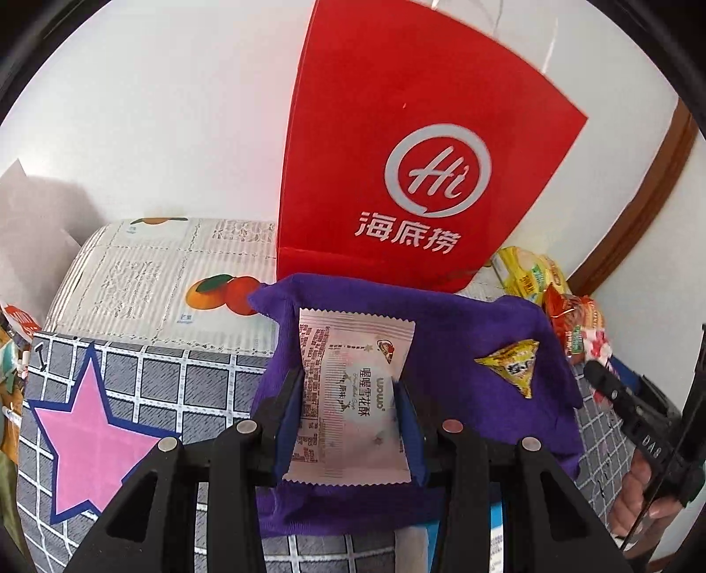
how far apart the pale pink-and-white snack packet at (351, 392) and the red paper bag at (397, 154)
It comes to 6.1 inches.

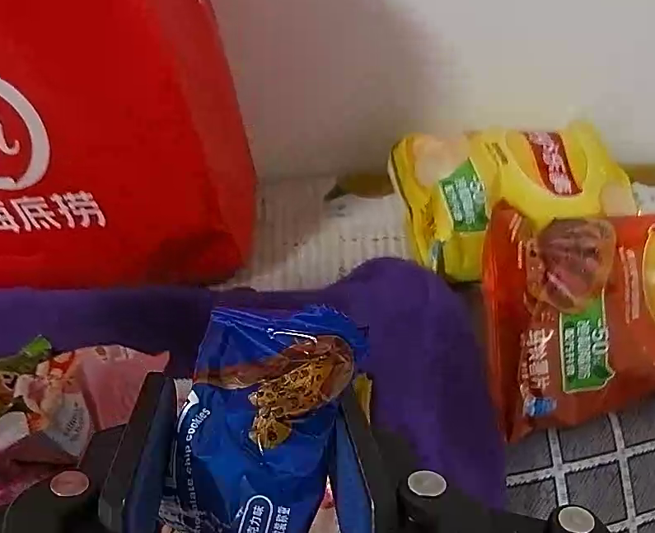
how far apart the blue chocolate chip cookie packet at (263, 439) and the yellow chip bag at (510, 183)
It comes to 9.6 inches.

